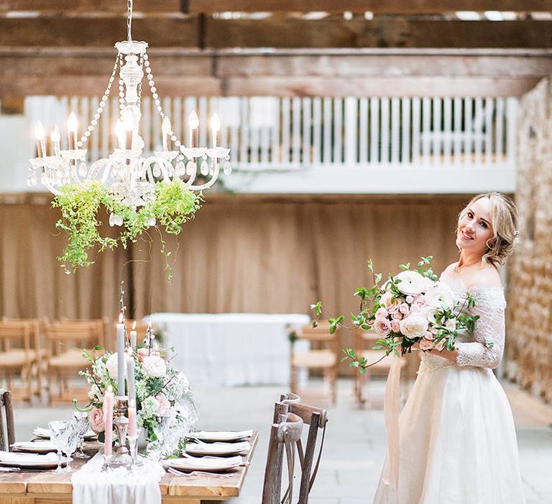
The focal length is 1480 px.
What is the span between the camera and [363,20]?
13.6 m

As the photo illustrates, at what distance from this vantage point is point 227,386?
19564mm

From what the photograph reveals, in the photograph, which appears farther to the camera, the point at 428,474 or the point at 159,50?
the point at 159,50

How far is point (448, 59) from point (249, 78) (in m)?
2.18

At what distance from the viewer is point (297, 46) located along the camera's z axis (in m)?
13.8

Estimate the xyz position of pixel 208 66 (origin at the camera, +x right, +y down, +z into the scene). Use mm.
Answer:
(-719, -1981, 15798)

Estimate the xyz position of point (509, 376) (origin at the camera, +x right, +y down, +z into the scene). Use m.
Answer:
(3.27, 1.74, 20.71)

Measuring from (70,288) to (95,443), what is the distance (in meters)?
15.4

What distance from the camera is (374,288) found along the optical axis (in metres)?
6.56

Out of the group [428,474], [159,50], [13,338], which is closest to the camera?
[428,474]

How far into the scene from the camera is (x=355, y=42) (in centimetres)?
1379

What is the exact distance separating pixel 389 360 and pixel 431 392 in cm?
1099

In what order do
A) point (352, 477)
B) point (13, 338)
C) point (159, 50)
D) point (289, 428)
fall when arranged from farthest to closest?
1. point (13, 338)
2. point (159, 50)
3. point (352, 477)
4. point (289, 428)

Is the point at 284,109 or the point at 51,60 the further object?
the point at 284,109

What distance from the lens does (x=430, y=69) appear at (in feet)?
51.7

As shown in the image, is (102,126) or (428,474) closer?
(428,474)

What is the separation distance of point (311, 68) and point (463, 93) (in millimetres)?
3144

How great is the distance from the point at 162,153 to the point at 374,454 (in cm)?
587

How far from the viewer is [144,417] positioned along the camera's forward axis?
241 inches

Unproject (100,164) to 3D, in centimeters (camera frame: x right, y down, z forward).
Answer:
(-85, -42, 717)

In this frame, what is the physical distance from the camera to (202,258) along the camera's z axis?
22146mm

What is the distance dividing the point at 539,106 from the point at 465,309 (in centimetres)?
1167

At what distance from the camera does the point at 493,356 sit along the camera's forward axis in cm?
675
